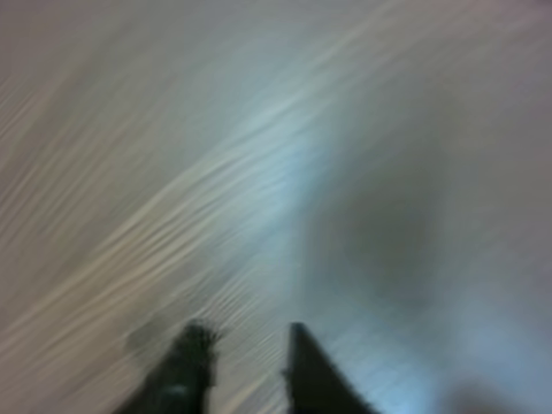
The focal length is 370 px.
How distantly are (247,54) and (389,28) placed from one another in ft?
0.32

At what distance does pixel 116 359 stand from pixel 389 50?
0.33 m

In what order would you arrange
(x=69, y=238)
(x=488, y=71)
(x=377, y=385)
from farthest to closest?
(x=69, y=238)
(x=377, y=385)
(x=488, y=71)

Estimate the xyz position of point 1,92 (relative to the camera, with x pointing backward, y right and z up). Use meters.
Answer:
(-0.307, -0.238, 0.099)

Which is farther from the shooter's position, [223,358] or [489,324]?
[223,358]

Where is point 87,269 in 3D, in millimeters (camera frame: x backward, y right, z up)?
(-312, -162, -54)

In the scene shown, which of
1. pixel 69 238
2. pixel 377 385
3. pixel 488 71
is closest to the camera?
pixel 488 71

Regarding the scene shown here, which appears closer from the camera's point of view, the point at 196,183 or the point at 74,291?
the point at 196,183

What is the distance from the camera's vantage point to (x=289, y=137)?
0.893ft

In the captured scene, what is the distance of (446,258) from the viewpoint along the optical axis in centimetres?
26.5

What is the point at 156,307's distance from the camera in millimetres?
306

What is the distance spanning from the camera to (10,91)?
305 mm

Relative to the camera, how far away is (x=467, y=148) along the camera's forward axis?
0.26 m

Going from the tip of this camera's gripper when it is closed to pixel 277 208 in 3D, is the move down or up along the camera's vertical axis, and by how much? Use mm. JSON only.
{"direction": "up", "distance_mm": 33}

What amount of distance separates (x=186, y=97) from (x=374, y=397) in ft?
0.88

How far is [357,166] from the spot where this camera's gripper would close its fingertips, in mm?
194

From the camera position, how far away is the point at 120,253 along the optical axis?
30.5 cm

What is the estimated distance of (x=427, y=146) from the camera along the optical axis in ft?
0.85

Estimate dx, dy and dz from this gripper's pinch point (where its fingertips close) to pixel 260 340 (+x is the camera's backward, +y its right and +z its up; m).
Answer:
(-0.200, -0.007, -0.071)

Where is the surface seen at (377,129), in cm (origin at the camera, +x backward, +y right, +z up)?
(-26.2, 7.0, 5.4)

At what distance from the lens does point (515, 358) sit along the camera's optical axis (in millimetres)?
266

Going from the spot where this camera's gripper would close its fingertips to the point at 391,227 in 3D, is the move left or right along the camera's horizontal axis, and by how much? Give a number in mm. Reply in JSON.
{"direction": "right", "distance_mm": 87}

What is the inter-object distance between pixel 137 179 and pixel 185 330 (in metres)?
0.13

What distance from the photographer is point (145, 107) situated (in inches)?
11.30

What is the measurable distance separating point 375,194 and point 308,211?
0.158ft

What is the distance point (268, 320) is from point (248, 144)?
5.37 inches

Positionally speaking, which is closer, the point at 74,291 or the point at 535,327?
the point at 535,327
